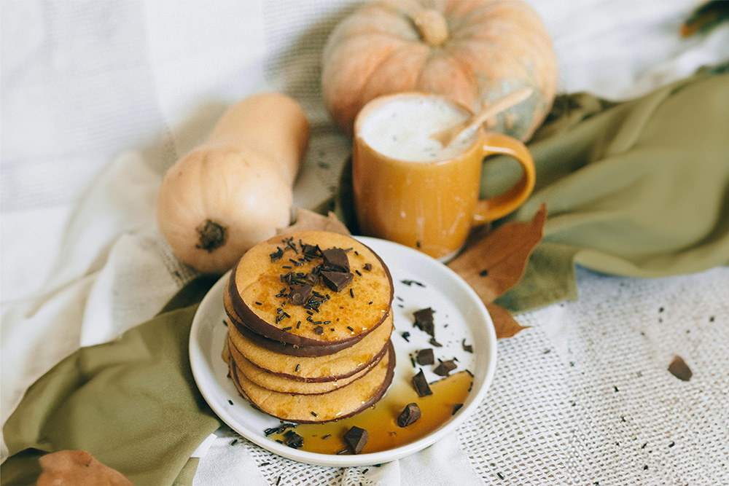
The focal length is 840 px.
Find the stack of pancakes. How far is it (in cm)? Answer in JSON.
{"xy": [310, 327], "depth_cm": 47.5}
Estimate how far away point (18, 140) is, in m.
0.715
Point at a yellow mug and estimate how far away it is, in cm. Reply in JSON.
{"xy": [426, 174], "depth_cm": 58.9}
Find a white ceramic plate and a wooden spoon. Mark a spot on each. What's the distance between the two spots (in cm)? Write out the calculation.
White ceramic plate: at (408, 298), depth ≈ 59.2 cm
Wooden spoon: at (482, 116), depth ≈ 60.6 cm
Gap across the image ≈ 14.0 cm
Depth gap = 60.6 − 59.2 = 1.4 cm
Total distance = √(gap across the image² + depth gap²) = √(14.0² + 1.4²) = 14.1 cm
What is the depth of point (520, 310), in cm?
60.4
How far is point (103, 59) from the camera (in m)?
0.719
